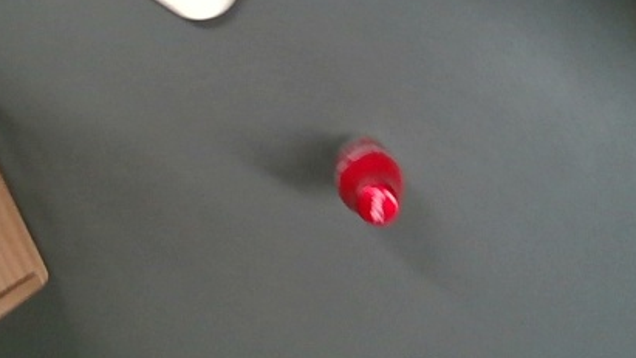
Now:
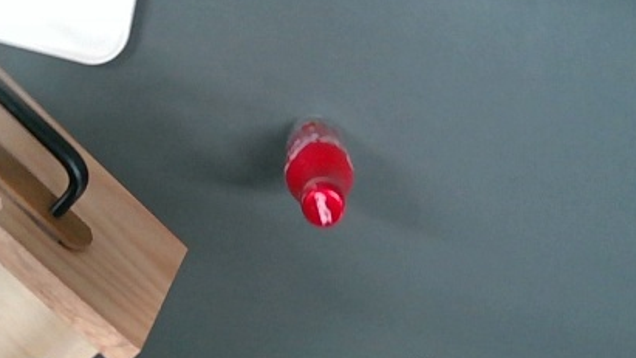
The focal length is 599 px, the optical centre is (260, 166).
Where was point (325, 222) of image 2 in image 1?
[377, 220]
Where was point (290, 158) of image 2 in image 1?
[349, 160]
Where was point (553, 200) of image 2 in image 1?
[561, 291]
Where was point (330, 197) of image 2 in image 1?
[386, 197]
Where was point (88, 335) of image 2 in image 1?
moved
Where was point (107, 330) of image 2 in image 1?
moved
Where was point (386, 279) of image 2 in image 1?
[382, 313]
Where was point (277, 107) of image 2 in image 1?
[340, 116]
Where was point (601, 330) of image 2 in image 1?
out of view
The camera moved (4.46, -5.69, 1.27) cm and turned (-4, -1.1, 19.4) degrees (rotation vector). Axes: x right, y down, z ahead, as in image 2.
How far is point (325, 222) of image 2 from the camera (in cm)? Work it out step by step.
Match in image 1: (377, 220)
Lens distortion: small
Without the rotation = (377, 220) rotated by (4, 1.1, -19.4) degrees = (393, 135)
Disparity in y = 135 - 222 = -87 px
Pixels from centre = 135 - 166 = -31 px
Depth = (focal length * move down - pixels from centre * move ahead) / disparity = (599 * (-5.69) - (-31) * 1.27) / (-87) = (-3408.31 - (-39.37)) / (-87) = -3368.94 / (-87) = 38.7 cm
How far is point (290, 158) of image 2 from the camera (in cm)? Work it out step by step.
Match in image 1: (349, 160)
Lens distortion: small
Without the rotation = (349, 160) rotated by (4, 1.1, -19.4) degrees = (347, 87)
Disparity in y = 87 - 158 = -71 px
Pixels from centre = 87 - 166 = -79 px
Depth = (focal length * move down - pixels from centre * move ahead) / disparity = (599 * (-5.69) - (-79) * 1.27) / (-71) = (-3408.31 - (-100.33)) / (-71) = -3307.98 / (-71) = 46.6 cm
